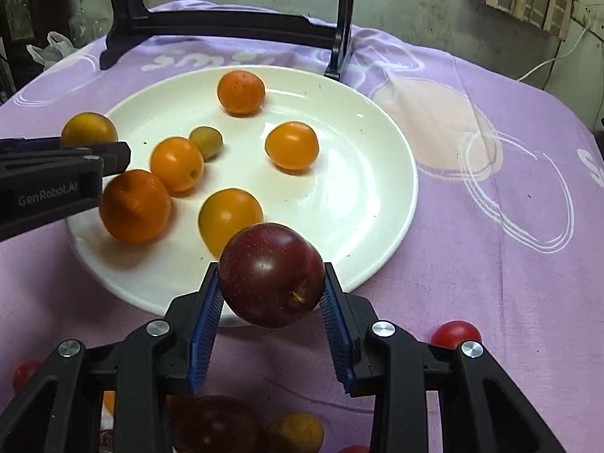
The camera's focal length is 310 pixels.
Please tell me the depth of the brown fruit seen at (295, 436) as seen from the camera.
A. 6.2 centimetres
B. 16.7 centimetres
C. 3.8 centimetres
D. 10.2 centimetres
D
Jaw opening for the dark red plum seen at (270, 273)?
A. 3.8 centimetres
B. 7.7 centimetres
A
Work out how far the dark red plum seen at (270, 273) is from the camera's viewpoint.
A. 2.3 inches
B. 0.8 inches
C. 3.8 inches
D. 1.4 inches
C
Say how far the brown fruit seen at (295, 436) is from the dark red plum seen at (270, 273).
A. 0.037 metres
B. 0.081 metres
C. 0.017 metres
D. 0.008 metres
B
